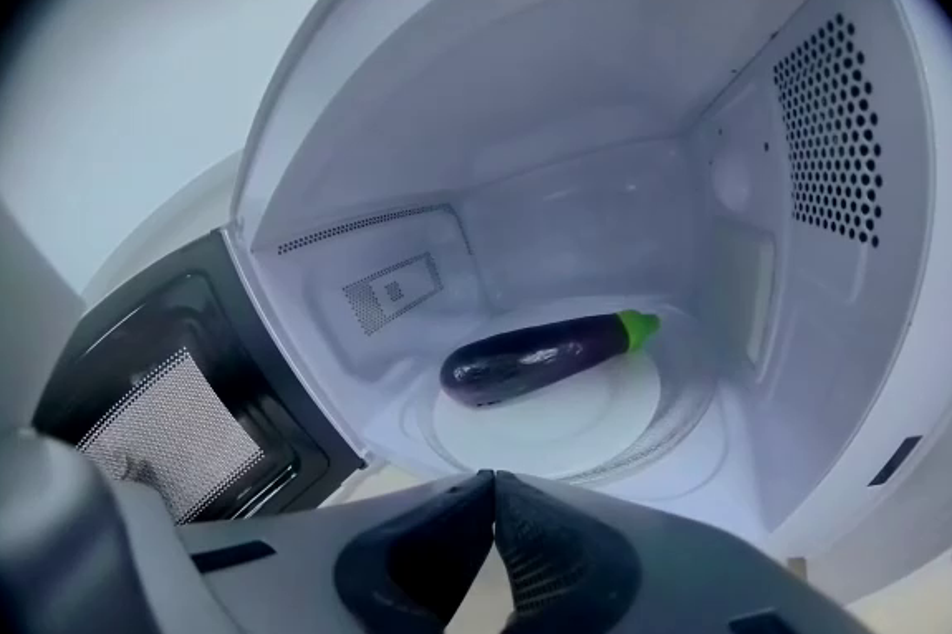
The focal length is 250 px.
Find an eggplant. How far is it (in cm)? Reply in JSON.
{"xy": [502, 366], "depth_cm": 15.7}
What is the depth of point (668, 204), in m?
0.200
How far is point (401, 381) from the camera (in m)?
0.255
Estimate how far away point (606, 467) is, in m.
0.133
